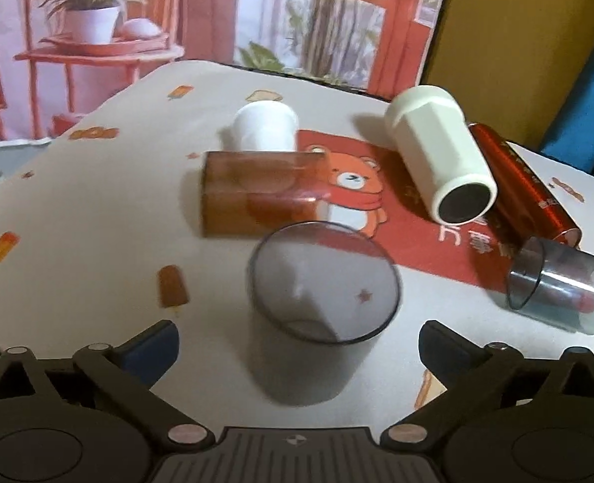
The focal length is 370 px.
Prompt: How far is the point at <292, 410> from where the picture was taken?
(A) 21 mm
(B) 44 mm
(C) 203 mm
(D) 95 mm
Response: C

Prompt: How far is the point at <451, 224> from where the picture was taken?
(A) 332 mm
(B) 236 mm
Response: A

Prompt: How far is the point at <424, 239> from where the picture was taken?
(A) 129 mm
(B) 321 mm
(C) 204 mm
Response: B

Prompt: How far is the point at <143, 114> from where the picture was taken?
(A) 268 mm
(B) 409 mm
(C) 115 mm
(D) 175 mm
Response: B

Prompt: How far is the point at <67, 86> from where the picture was taken?
(A) 460 mm
(B) 714 mm
Response: B

